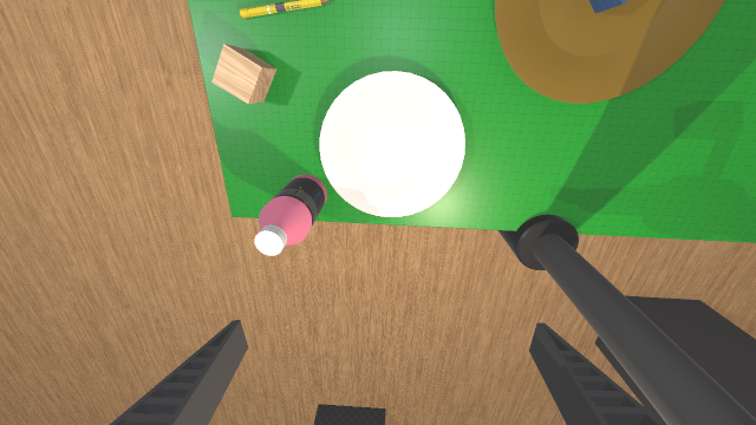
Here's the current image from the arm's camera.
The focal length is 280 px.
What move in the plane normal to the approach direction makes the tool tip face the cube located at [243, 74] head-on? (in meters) You'd go 0.165 meters to the left and 0.092 meters up.
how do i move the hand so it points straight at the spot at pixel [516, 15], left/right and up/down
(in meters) 0.141 meters to the right and 0.151 meters up should do it.
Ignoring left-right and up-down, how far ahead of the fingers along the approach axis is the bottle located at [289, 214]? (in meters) Approximately 0.208 meters.
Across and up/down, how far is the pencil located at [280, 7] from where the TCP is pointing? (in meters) 0.125 meters to the left and 0.162 meters up in the gripper's frame.
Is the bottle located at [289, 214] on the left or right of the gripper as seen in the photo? Left for the bottle located at [289, 214].
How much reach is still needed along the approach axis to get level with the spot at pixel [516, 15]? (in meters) Around 0.307 meters forward.
